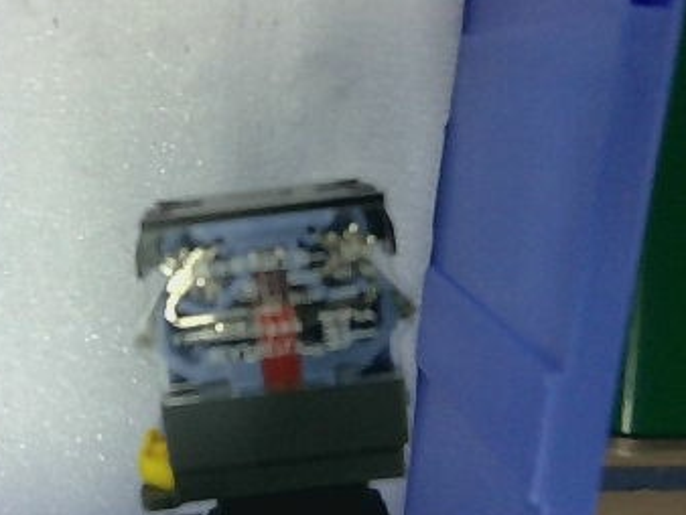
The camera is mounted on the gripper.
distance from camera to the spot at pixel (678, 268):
272 millimetres
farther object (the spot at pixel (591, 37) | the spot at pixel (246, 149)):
The spot at pixel (246, 149)
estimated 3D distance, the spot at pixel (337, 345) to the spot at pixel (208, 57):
174 millimetres
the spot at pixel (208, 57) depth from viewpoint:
279 millimetres
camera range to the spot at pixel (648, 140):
190 millimetres
